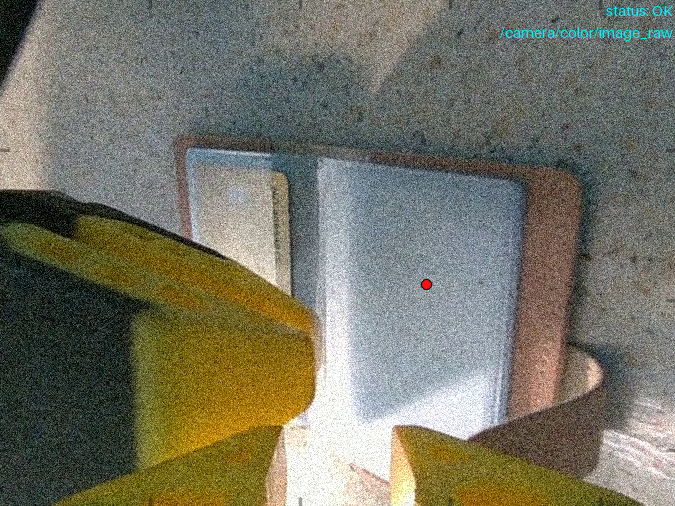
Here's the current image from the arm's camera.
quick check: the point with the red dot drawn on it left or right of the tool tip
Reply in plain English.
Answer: Right, that's it.
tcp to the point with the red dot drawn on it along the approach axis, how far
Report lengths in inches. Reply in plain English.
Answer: 2.2 in.
